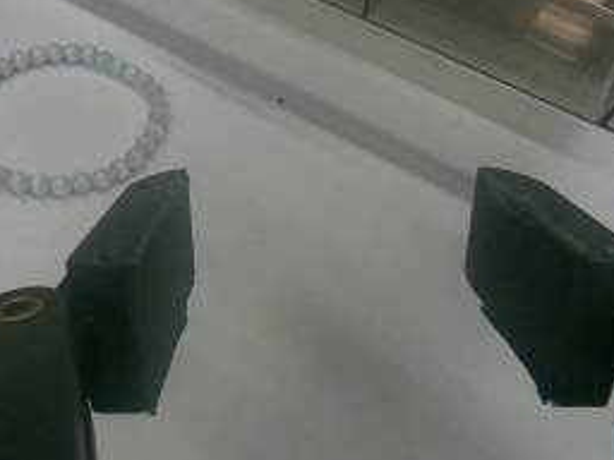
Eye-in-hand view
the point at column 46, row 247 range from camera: 0.139 m
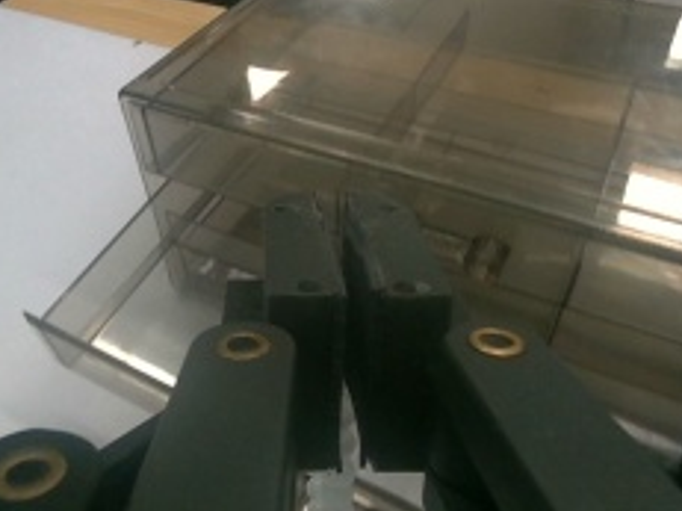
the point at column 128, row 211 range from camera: 0.327 m
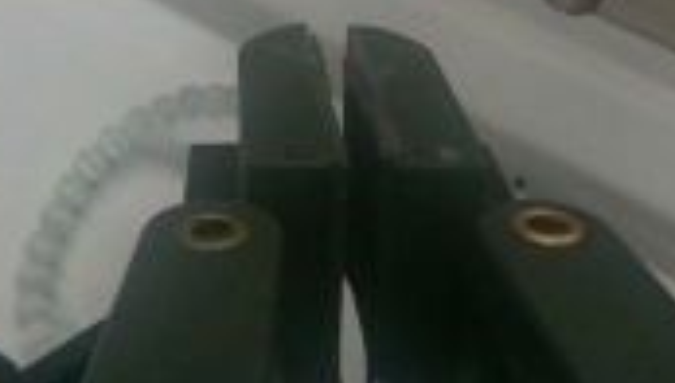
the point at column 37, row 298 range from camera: 0.143 m
